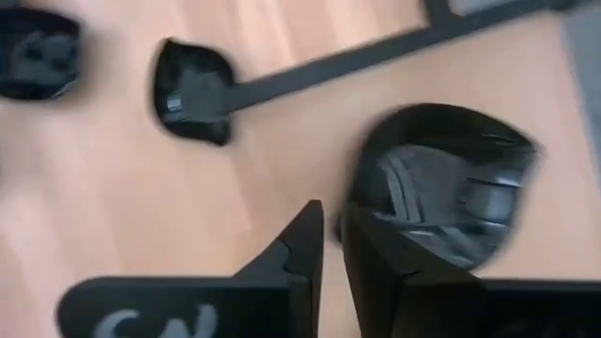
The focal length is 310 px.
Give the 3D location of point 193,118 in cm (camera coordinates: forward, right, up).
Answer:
(28.8, -9.9, 4.8)

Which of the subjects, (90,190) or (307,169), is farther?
(90,190)

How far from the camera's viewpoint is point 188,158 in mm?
314

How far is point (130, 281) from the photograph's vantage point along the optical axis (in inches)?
1.40

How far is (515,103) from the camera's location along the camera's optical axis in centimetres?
18.1

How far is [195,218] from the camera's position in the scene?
319 millimetres

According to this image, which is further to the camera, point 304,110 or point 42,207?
point 42,207

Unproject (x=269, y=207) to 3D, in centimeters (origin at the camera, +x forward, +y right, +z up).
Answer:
(32.4, -3.2, -4.1)

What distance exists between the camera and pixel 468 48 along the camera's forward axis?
179 mm

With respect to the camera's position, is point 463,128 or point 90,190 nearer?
point 463,128

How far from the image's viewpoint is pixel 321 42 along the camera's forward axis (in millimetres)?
317

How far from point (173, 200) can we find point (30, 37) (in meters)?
0.19

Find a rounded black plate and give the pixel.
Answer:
(441,183)

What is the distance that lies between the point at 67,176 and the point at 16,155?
0.05m

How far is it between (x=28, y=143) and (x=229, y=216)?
213mm

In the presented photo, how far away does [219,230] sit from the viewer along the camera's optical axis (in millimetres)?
322

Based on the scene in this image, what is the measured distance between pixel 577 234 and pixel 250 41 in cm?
30.8

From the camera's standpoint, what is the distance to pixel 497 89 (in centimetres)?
18.1
